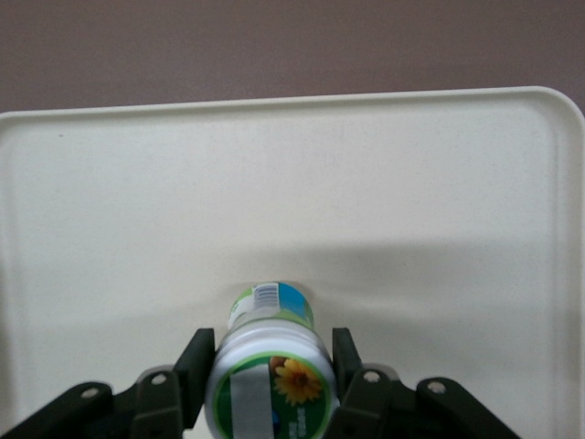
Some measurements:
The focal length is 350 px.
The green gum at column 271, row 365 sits 133 millimeters from the camera.
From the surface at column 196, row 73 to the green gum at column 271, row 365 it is 186 millimeters.
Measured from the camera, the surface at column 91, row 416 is 94 millimeters away.
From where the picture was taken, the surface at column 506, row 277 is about 232 millimeters away.
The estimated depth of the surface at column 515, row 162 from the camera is 227 millimeters.
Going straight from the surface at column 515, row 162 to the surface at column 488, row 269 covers 72 millimeters.
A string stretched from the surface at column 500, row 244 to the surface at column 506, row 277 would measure 23 millimeters.
